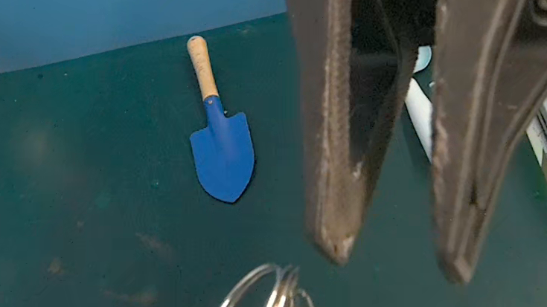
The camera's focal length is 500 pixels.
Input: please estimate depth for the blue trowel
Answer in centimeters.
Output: About 48.5 cm.
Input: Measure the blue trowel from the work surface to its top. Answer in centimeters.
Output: It stands 2.8 cm high.
